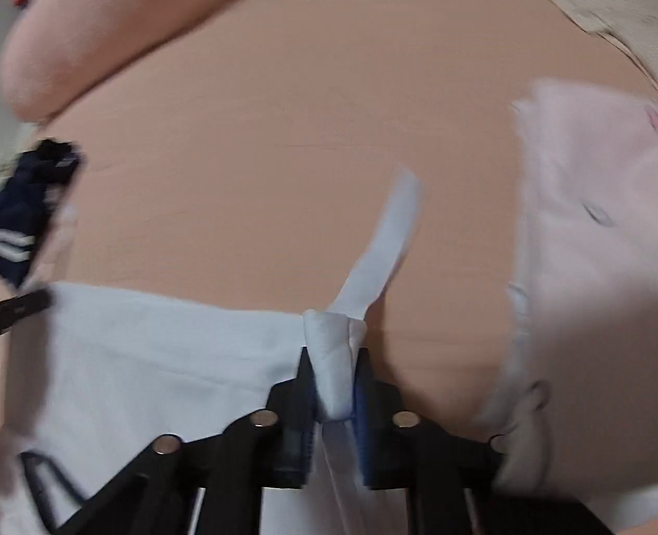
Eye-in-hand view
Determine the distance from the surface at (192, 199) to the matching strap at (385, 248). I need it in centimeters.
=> The distance is about 13.6 centimeters.
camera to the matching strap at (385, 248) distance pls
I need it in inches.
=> 5.7 inches from the camera.
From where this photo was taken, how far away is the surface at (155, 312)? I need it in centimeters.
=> Maybe 16.7 centimeters.
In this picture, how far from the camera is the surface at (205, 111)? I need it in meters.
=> The camera is 0.258 meters from the surface at (205, 111).
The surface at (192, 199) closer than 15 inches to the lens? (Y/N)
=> Y.
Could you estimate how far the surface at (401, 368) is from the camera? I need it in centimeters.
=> The camera is 12.0 centimeters from the surface at (401, 368).
